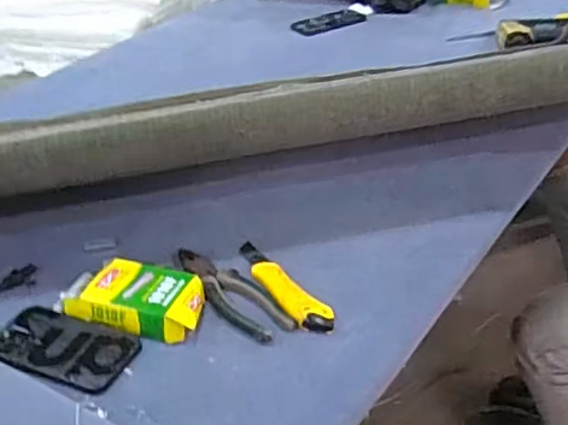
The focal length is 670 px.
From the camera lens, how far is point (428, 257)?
0.774m

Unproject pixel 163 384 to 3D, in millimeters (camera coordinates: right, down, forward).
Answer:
(-120, 172, 658)

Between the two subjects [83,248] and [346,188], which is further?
[346,188]

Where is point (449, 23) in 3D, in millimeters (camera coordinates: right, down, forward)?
(358, -409, 1508)

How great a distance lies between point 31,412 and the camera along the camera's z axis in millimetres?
612

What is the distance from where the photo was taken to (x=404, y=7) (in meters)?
1.567

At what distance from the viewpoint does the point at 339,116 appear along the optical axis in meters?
0.805

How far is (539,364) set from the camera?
1010mm

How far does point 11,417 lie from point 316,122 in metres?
0.458

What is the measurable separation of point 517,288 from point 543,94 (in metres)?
0.868

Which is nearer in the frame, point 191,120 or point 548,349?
point 191,120

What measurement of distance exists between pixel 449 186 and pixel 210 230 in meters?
0.326

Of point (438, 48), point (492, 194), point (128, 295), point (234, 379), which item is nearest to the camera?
point (234, 379)

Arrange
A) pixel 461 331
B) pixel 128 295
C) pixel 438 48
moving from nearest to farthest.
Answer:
pixel 128 295 → pixel 438 48 → pixel 461 331

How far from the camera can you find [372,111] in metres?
0.811

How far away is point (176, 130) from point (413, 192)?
1.119ft

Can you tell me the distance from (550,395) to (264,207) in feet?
1.881

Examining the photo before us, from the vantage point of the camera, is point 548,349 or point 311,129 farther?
point 548,349

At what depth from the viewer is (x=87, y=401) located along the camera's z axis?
24.98 inches

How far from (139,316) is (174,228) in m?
0.180

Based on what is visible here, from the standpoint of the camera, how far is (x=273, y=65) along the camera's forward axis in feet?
4.672

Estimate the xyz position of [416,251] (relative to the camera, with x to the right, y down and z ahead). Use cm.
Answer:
(15.2, 4.5, 77.9)

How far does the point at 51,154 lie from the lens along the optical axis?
0.755 meters
